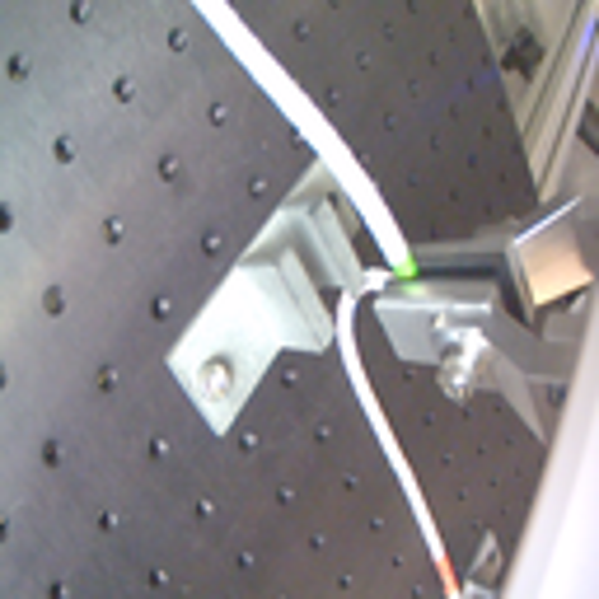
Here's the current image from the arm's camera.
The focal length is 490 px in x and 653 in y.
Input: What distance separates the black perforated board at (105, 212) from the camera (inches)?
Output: around 5.7in
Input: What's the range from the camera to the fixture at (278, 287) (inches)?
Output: around 6.1in
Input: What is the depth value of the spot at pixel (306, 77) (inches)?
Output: around 7.5in
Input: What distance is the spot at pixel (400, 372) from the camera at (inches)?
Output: around 8.7in
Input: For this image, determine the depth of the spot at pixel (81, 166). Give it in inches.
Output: around 5.5in
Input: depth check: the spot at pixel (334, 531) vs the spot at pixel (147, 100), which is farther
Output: the spot at pixel (334, 531)
